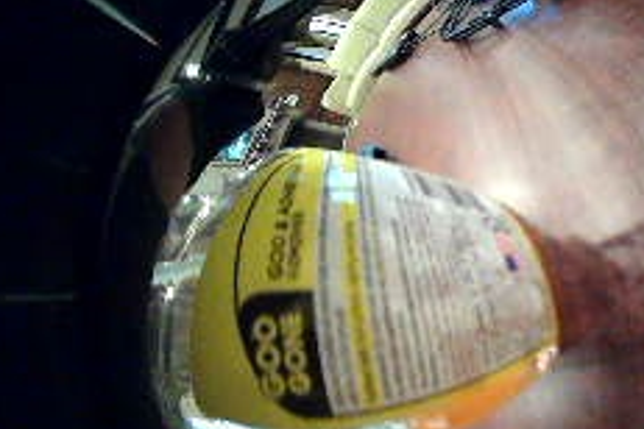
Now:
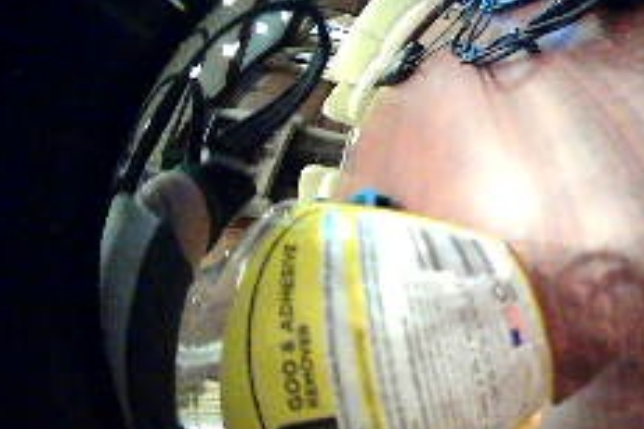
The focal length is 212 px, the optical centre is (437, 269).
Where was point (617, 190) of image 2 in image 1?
[550, 106]
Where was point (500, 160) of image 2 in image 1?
[471, 108]
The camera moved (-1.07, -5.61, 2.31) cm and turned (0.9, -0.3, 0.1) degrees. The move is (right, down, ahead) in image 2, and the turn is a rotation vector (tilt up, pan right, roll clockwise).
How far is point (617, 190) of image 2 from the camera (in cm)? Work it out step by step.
Same point in image 1: (550, 106)
Lens distortion: too large to triangulate
Depth by eye ~ 6.4 cm
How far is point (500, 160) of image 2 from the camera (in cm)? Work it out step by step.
Same point in image 1: (471, 108)
Lens distortion: too large to triangulate
Depth by eye ~ 11.4 cm
